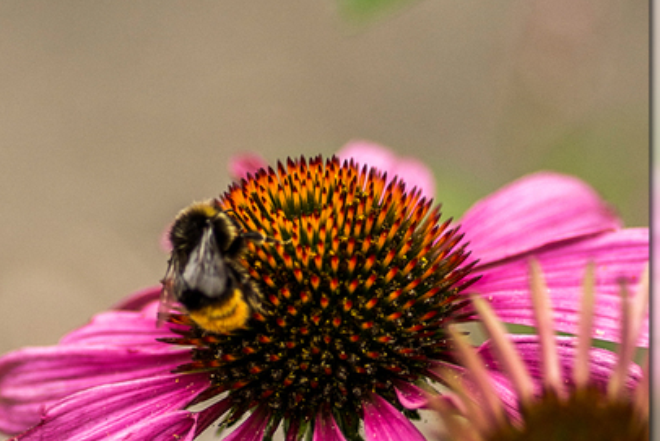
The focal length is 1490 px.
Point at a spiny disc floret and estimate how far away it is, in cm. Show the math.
Position in the image: (335, 292)
Endpoints: (270, 412), (400, 181)
Size in pixels = √((400 − 270)² + (412 − 181)²) = 265 px
Real size ≈ 3.2 cm
Distance from the camera = focal length × real size ÷ size in pixels = 1490 × 3.2 ÷ 265 = 18.0 cm
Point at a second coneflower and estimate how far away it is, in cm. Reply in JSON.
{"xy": [298, 383], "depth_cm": 17.7}
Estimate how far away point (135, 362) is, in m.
0.193
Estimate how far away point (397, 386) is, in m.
0.179
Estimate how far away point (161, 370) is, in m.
0.192
